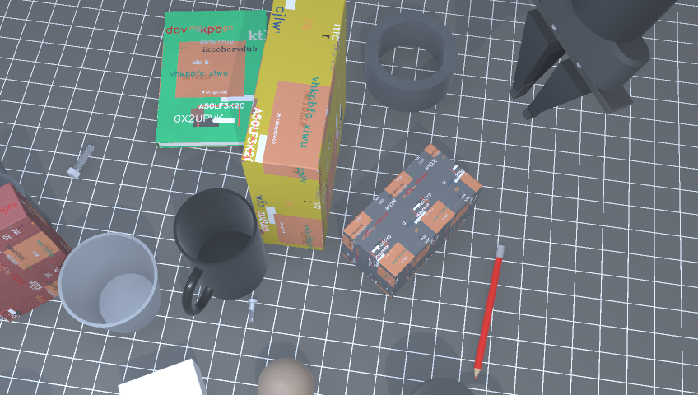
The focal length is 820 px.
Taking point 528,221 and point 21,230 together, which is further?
point 528,221

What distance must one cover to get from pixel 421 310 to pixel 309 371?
0.135m

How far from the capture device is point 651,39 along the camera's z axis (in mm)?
961

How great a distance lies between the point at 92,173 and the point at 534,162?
0.482 meters

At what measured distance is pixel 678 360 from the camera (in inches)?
32.06

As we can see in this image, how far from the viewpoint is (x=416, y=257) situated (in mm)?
788

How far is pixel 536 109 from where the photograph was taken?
64.6 cm

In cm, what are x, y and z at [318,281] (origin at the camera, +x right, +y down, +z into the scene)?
(-3.2, 8.6, 84.4)

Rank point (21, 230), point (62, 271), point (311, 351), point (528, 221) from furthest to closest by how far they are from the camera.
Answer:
point (528, 221) → point (311, 351) → point (62, 271) → point (21, 230)

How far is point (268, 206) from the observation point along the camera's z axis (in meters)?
0.762

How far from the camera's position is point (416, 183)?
80.7 centimetres

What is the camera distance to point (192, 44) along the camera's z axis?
3.080ft

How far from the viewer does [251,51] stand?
0.936m

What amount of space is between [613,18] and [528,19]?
86 mm

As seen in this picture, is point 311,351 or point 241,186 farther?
point 241,186

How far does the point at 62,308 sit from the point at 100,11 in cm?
36.2

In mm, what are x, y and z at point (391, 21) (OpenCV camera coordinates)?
(47, -195, 911)
